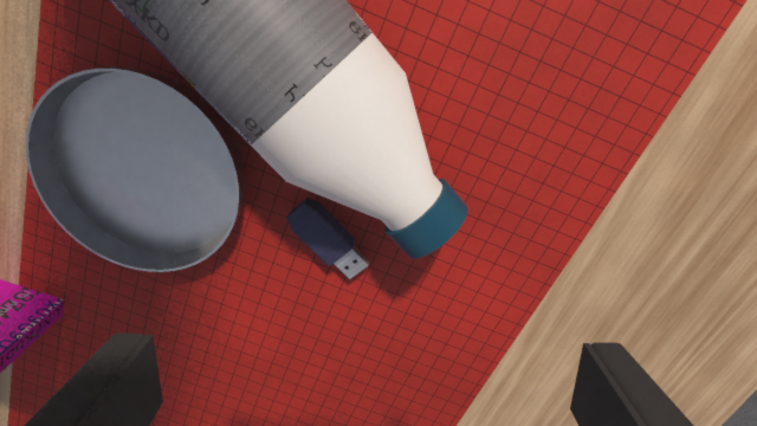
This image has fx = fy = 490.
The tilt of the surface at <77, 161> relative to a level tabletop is 0 deg.
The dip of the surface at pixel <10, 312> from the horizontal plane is 90 deg.
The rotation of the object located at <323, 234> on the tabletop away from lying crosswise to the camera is 49 deg.
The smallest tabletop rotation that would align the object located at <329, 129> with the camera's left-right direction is 49 deg.
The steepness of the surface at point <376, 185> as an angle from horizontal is 24 deg.
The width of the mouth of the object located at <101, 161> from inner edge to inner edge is 0.09 m.
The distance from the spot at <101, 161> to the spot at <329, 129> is 0.13 m.
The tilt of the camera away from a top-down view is 26 deg.
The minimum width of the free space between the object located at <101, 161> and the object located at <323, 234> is 0.02 m.
